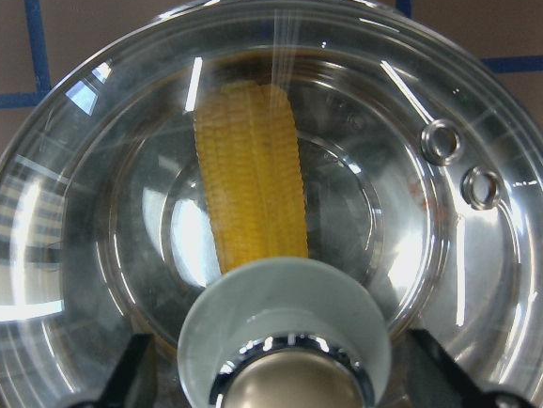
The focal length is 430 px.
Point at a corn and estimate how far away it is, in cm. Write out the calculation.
Position in the image: (245, 133)
Opposite edges: (203, 183), (298, 164)
Size in the image = √((298 - 203)² + (183 - 164)²) = 97 px
Actual size ≈ 4.8 cm
Depth = focal length · actual size / size in the image = 430 · 4.8 / 97 = 21.3 cm
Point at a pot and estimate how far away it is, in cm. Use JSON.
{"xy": [109, 258], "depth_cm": 23.4}
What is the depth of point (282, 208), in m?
0.211
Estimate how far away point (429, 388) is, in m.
0.127
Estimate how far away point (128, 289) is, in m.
0.245
